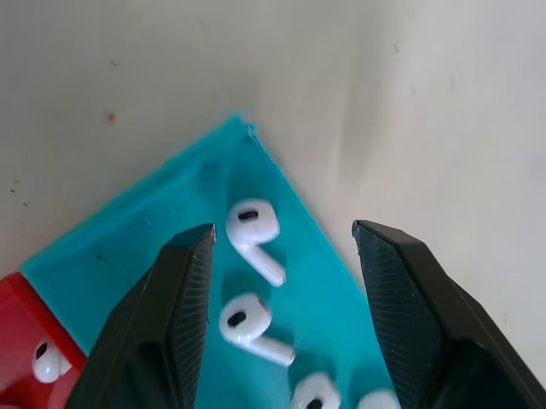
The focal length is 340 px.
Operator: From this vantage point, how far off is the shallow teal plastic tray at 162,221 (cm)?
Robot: That's 11.8 cm.
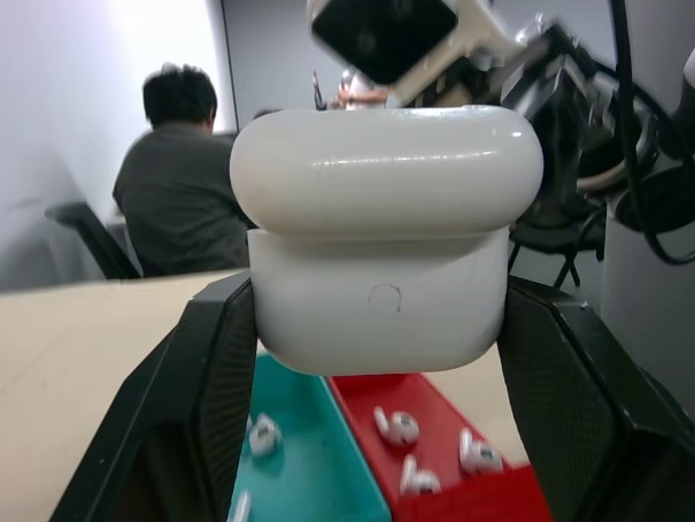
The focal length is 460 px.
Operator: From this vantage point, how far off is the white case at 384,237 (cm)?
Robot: That's 8.2 cm.
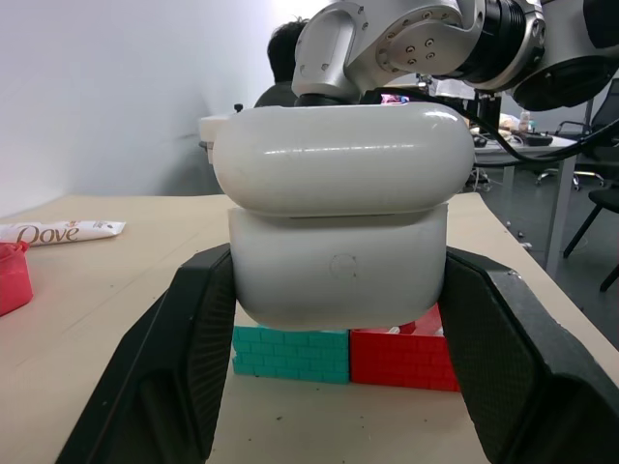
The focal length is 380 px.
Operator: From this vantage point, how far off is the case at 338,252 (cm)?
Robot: That's 8.1 cm.
